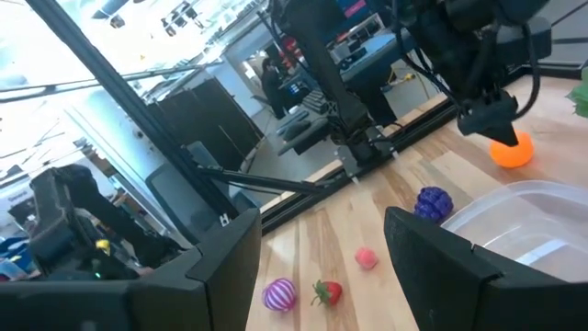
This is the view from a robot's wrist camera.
Prompt: Which word, right or left, makes 'the orange ball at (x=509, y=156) is not to the ___ of the gripper' false from the camera's view?
Response: right

Prompt: If I put my fingers on the left side of the orange ball, from the camera's view, are they between the orange ball and the red strawberry at (x=327, y=289)?
Response: yes

